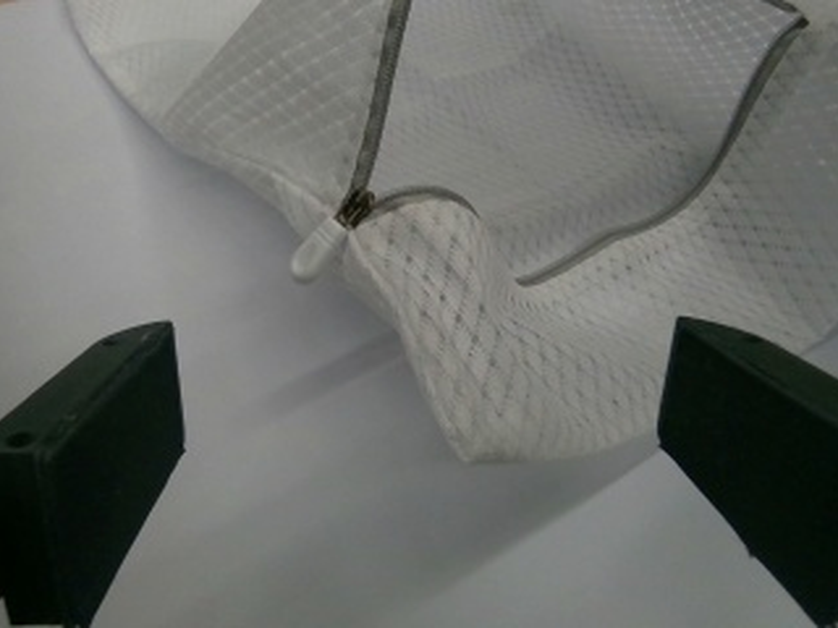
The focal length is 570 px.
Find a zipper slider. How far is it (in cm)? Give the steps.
Pixel: (326, 242)
Edges: (294, 278), (367, 192)
Size in the image = sqrt((367 - 294)^2 + (278 - 192)^2) = 113 px
Physical size: about 3.0 cm
Depth = focal length * physical size / size in the image = 570 * 3.0 / 113 = 15.1 cm
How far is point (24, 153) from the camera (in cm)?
25.0
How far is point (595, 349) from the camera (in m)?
0.188
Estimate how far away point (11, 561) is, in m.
0.063
